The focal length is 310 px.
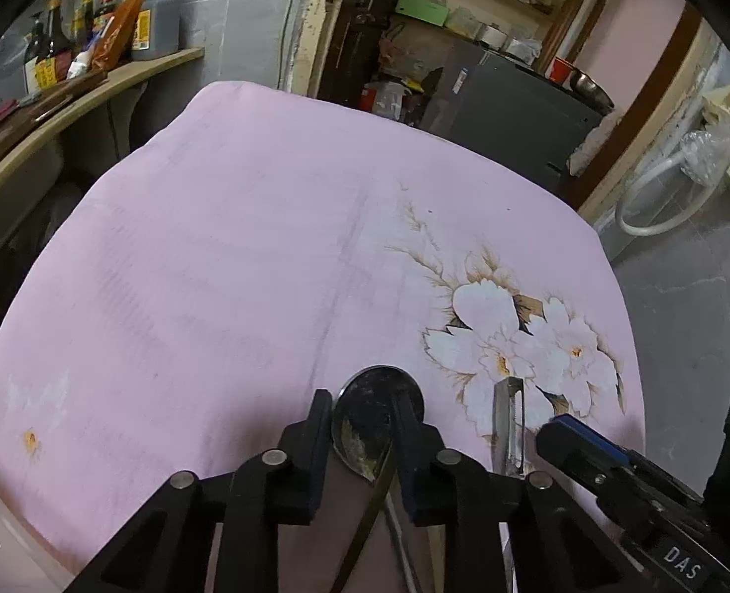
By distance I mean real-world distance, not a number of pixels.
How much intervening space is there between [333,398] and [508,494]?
8.1cm

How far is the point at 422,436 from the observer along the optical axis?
0.280 feet

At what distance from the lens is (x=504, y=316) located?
18.1 cm

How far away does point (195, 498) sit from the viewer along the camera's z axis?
2.19 inches

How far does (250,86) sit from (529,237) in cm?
31.2

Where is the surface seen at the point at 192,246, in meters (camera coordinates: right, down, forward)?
(-0.092, -0.029, 0.145)

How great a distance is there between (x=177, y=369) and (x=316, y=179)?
0.151 m

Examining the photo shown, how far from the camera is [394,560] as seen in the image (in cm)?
8.8

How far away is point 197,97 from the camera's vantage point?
233 mm

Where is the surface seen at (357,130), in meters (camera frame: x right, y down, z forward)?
(-0.006, -0.153, 0.252)

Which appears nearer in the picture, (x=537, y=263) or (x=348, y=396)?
(x=348, y=396)

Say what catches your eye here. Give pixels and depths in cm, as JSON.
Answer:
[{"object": "pink cloth", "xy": [215, 274], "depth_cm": 14.0}, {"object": "round metal spoon", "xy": [372, 421], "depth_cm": 11.2}, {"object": "metal peeler", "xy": [509, 428], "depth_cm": 13.5}, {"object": "gold-coloured handle", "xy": [365, 518], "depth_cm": 9.7}]

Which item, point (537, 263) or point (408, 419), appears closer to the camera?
point (408, 419)

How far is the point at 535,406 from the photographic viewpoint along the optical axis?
14.8cm

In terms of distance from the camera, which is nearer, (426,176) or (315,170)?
(315,170)

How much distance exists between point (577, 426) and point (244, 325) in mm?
172

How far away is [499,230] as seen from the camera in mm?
232

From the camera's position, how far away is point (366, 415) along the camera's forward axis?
11.3cm
